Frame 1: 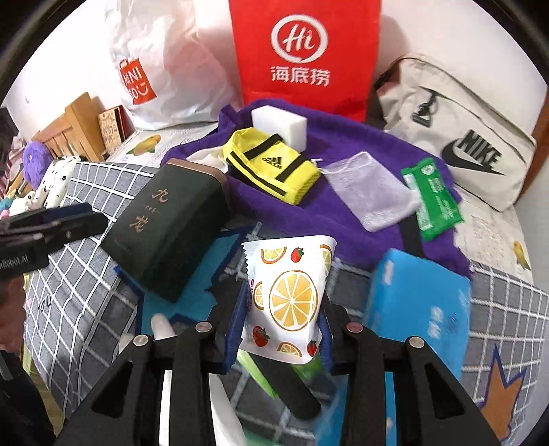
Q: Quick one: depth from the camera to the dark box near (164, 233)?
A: The camera is 14.6 centimeters from the dark box near (164, 233).
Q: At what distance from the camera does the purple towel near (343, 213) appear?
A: Approximately 22.0 centimeters.
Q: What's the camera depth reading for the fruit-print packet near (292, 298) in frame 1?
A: Estimated at 9.5 centimeters.
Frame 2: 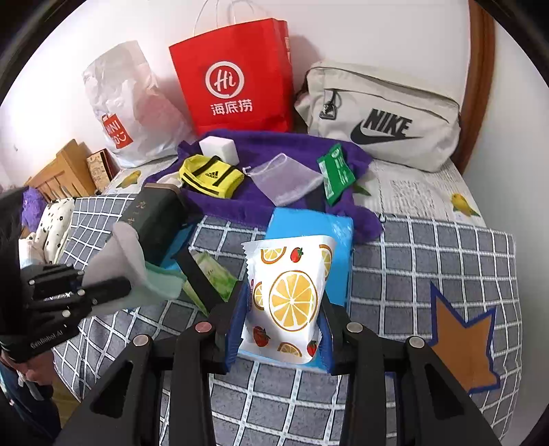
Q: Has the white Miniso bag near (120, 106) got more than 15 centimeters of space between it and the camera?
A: yes
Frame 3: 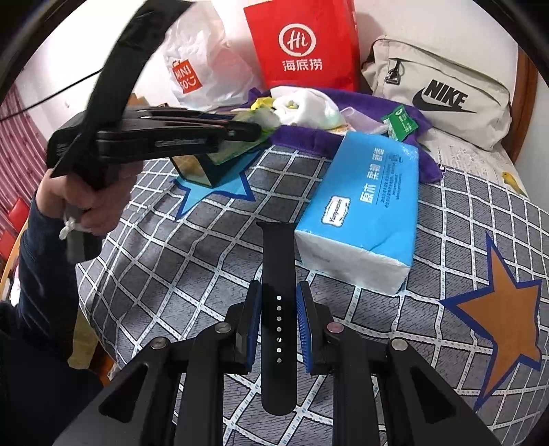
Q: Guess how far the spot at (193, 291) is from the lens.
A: Close to 19.6 centimeters.
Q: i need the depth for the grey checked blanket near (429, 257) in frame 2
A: The camera is 22.6 centimeters from the grey checked blanket near (429, 257) in frame 2.
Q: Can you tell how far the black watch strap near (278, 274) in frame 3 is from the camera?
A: It's 12.5 centimeters away.
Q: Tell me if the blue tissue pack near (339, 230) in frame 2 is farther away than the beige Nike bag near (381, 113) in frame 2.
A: no
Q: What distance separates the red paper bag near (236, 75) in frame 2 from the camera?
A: About 32.0 centimeters from the camera.
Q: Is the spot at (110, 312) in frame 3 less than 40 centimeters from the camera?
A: yes
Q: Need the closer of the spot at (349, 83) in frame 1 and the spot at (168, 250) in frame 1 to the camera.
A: The spot at (168, 250) in frame 1, I think.
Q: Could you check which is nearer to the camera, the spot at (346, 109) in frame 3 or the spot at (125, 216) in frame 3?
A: The nearer one is the spot at (125, 216) in frame 3.
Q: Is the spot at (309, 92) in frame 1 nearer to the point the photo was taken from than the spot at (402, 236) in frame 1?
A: no
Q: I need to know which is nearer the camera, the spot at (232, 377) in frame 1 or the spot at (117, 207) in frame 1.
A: The spot at (232, 377) in frame 1, it seems.
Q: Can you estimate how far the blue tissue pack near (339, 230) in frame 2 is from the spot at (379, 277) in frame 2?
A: Approximately 8.3 centimeters.
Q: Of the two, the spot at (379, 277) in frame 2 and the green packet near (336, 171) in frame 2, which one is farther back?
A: The green packet near (336, 171) in frame 2 is farther.
